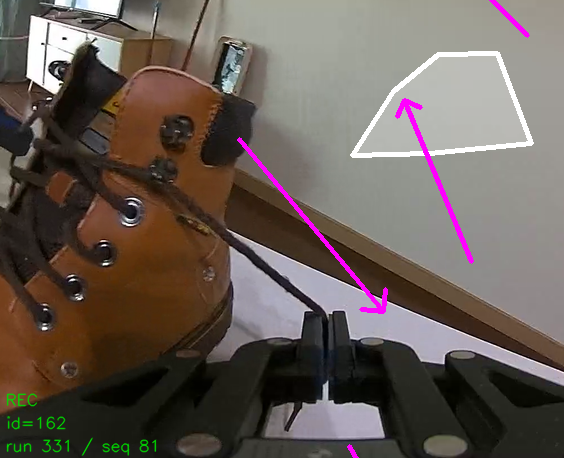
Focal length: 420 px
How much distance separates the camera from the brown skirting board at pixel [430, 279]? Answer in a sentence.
It's 5.0 ft away.
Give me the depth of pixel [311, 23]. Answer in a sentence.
It's roughly 4.9 ft from the lens.
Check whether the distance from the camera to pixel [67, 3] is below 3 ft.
No.
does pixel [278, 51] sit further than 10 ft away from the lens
No.
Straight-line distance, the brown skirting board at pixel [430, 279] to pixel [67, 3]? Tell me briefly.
Around 9.0 ft, point to point.
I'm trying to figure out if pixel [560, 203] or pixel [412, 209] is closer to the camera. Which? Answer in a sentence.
That's pixel [560, 203].
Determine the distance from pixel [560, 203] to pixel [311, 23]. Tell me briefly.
Straight line: 3.7 ft.
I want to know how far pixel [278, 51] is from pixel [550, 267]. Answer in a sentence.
It comes to 4.4 ft.
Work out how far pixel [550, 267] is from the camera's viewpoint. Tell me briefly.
Approximately 4.0 ft.
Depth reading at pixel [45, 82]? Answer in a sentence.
Its depth is about 7.5 ft.
